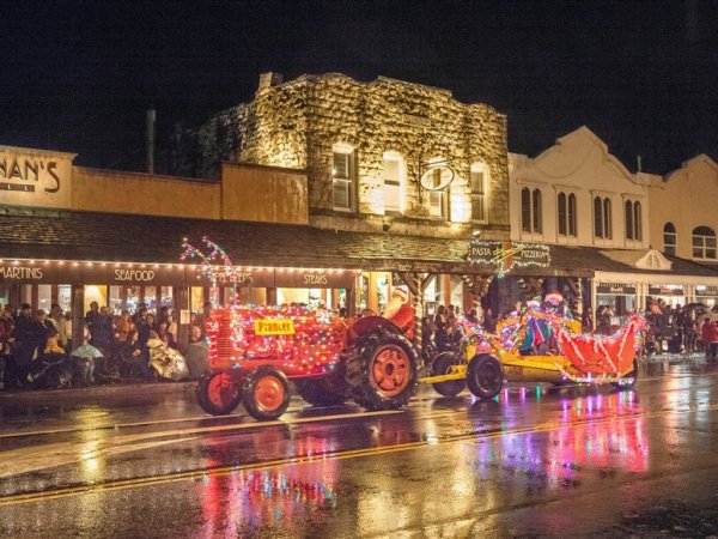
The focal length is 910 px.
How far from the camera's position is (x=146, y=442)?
11.5 metres

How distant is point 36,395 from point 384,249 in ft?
36.9

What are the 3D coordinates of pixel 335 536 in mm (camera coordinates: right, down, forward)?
(-175, 2001, 6832)

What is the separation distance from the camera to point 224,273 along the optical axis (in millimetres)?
22891

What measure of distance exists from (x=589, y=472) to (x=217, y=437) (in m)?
4.88

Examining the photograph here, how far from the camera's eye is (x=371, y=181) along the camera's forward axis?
27812 millimetres

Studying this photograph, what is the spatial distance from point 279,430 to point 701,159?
1230 inches

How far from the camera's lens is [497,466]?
951 cm

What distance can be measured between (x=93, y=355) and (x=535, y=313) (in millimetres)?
9559

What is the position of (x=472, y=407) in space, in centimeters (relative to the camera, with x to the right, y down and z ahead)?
(189, 231, 1520)

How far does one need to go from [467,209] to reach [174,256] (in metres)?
12.0

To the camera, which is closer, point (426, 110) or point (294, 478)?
point (294, 478)

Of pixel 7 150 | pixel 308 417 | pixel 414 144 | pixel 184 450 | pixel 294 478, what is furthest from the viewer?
pixel 414 144

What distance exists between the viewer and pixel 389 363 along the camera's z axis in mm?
14977

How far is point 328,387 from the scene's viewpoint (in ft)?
50.5

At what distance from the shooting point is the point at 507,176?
3134 cm

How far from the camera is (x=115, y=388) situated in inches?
759

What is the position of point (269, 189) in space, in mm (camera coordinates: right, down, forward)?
(-2511, -2241, 25609)

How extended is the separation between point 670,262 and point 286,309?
927 inches

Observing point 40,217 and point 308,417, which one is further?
point 40,217

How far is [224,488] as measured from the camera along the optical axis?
27.9 feet

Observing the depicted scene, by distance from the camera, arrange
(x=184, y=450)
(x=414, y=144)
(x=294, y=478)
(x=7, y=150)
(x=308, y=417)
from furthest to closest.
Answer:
(x=414, y=144) → (x=7, y=150) → (x=308, y=417) → (x=184, y=450) → (x=294, y=478)

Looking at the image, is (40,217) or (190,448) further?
(40,217)
